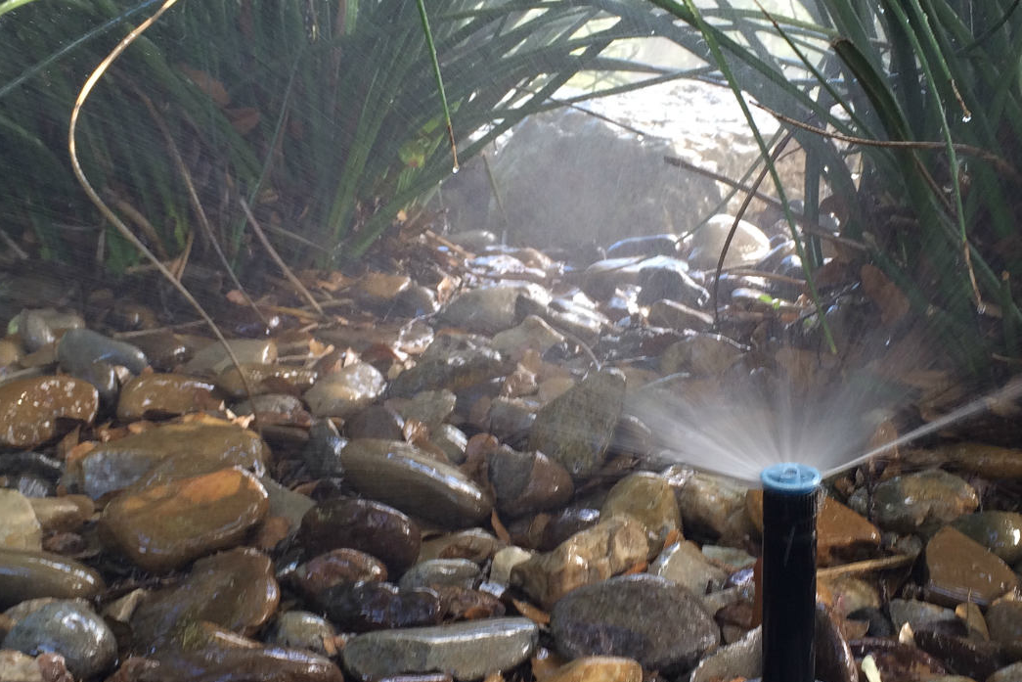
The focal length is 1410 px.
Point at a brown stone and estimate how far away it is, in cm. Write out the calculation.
Position in the image: (183, 520)
Endpoints: (104, 538), (265, 497)
Size in the image = √((265 - 104)² + (538 - 497)²) = 166 px
Actual size ≈ 8.7 cm
Distance = focal length · actual size / size in the image = 1410 · 8.7 / 166 = 73.9 cm
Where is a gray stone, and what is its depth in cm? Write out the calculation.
Position in the image: (443, 649)
Endpoints: (344, 658), (537, 637)
Size in the image = √((537 - 344)² + (658 - 637)²) = 194 px
Actual size ≈ 8.5 cm
Distance = focal length · actual size / size in the image = 1410 · 8.5 / 194 = 61.8 cm
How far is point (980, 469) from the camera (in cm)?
72.0
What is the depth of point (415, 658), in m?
0.606
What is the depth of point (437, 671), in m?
0.605
